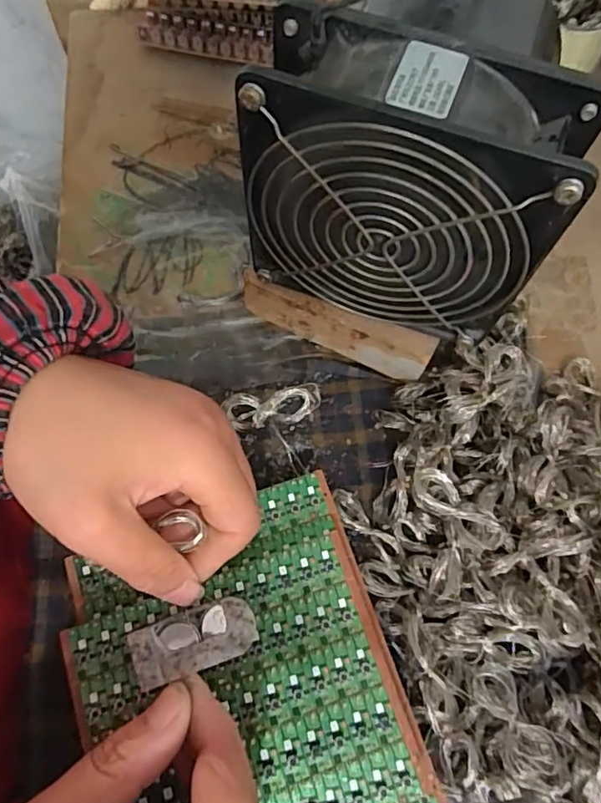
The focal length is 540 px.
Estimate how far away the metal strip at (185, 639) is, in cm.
22.4
